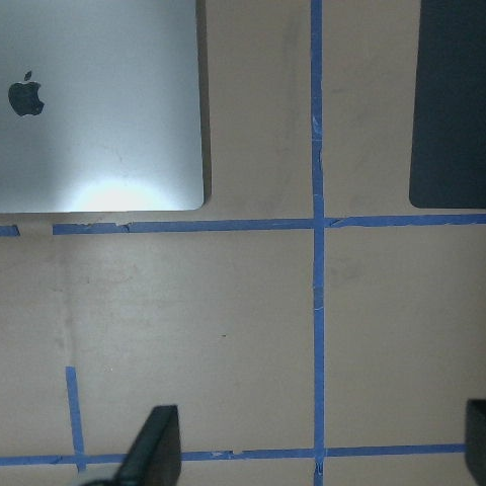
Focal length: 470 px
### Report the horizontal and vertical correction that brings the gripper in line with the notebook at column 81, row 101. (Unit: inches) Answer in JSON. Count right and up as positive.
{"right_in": -7.6, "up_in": 6.0}

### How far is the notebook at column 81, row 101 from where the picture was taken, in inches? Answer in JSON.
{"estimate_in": 16.3}

